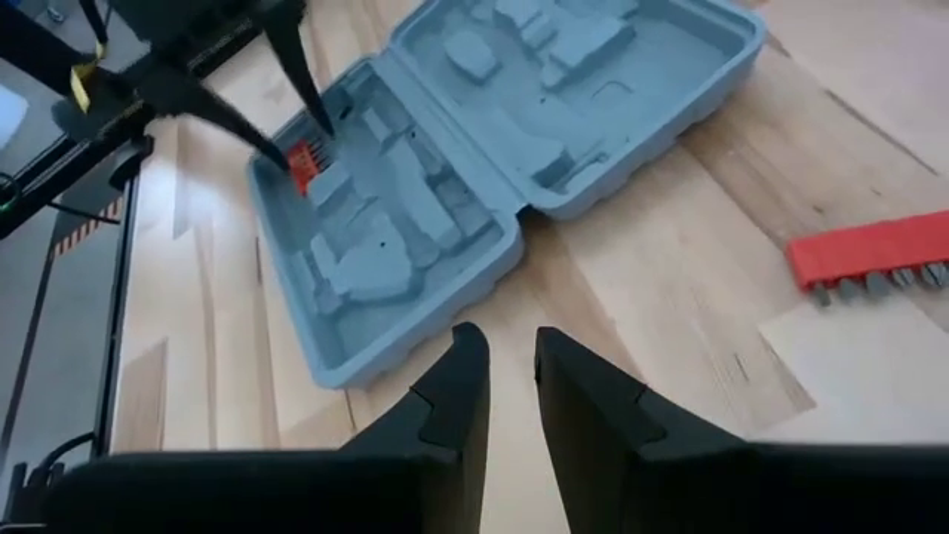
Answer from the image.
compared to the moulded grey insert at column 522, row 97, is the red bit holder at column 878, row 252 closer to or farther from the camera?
closer
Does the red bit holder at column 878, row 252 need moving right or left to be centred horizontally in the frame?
left
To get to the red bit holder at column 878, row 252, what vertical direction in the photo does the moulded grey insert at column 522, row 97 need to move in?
down
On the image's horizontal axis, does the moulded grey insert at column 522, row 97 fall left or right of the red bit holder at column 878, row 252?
left
